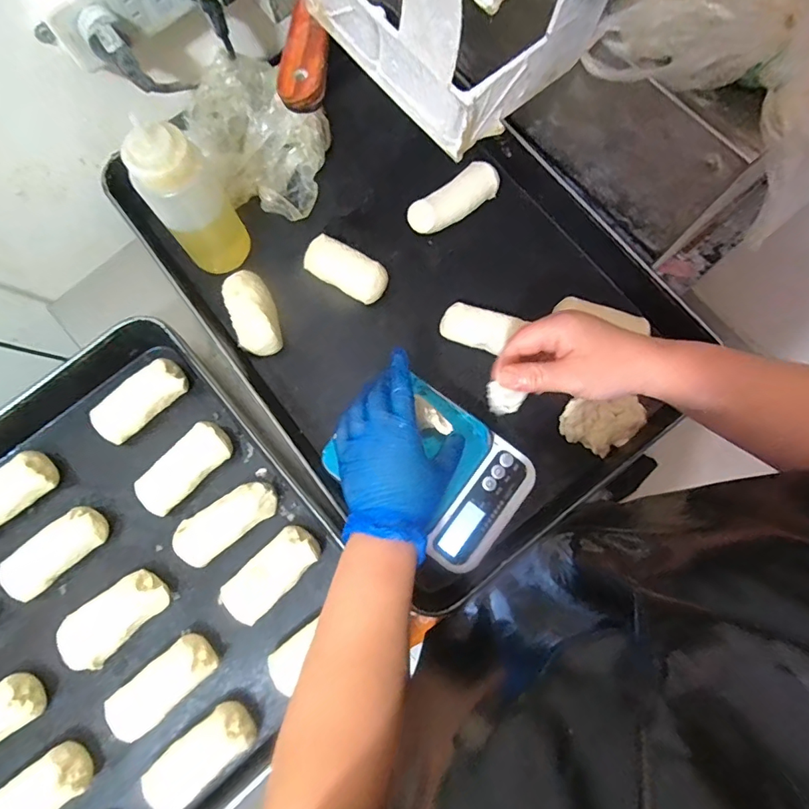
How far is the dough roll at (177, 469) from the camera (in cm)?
46.6
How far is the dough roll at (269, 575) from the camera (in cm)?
43.9
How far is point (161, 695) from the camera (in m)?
0.40
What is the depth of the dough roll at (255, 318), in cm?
51.7
